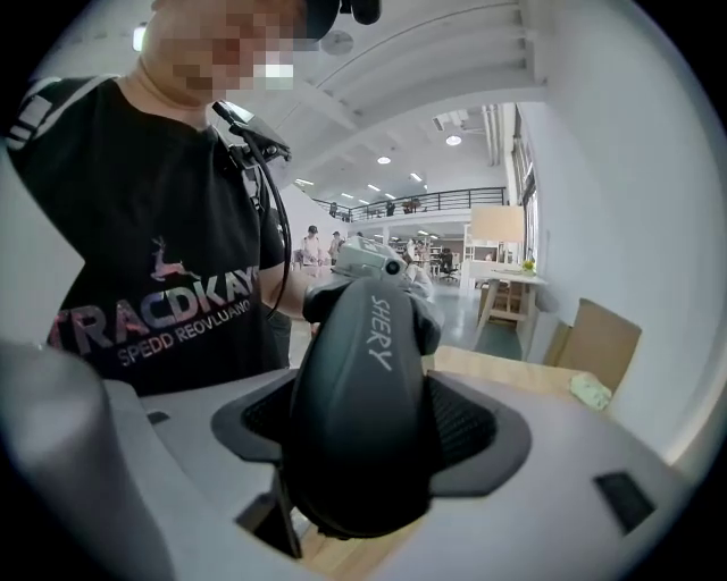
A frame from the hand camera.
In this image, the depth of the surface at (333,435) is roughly 6.6 cm.
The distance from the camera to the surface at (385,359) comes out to 9.4 cm.
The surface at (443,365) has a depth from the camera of 60.5 cm.
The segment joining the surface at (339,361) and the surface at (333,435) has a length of 3.8 cm.
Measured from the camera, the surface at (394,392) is 8.2 cm away.
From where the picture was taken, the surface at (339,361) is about 9.0 cm away.
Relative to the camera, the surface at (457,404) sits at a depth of 6.9 cm.
